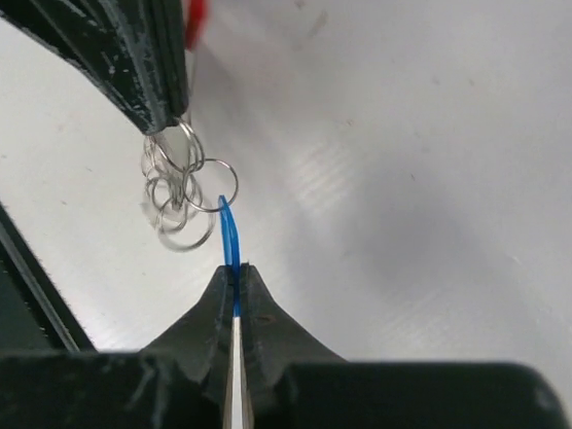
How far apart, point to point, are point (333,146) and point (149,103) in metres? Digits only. 0.139
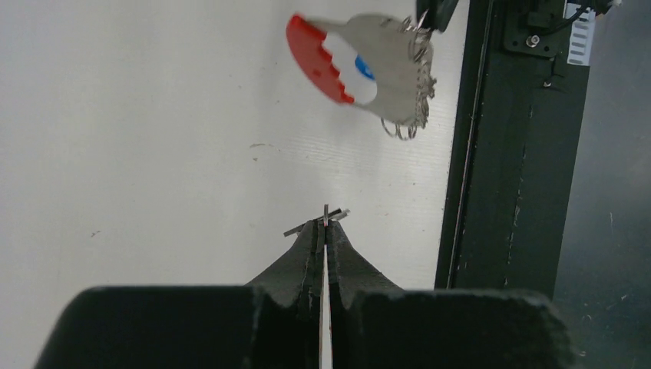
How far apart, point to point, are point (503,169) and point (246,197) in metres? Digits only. 0.315
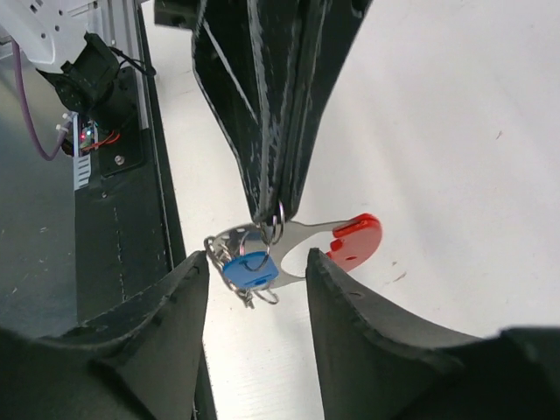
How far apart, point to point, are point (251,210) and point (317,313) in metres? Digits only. 0.049
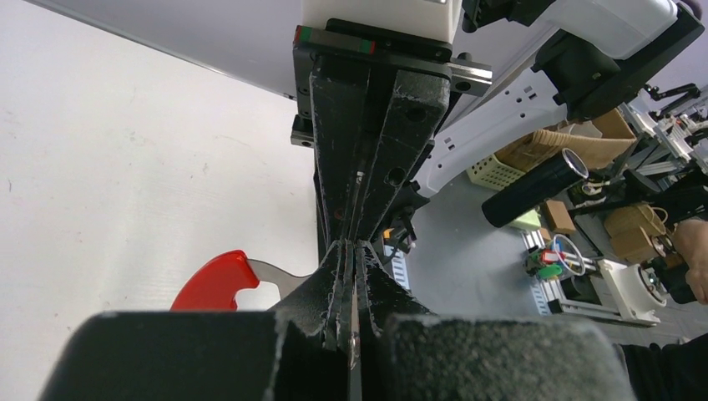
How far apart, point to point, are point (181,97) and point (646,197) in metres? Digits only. 3.541
